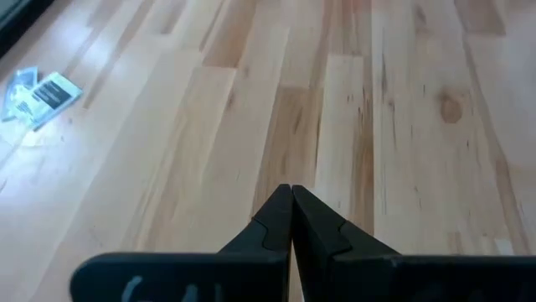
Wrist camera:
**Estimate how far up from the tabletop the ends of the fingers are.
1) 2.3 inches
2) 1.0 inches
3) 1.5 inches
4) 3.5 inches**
4

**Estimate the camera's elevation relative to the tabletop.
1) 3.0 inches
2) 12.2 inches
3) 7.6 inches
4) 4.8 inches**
3

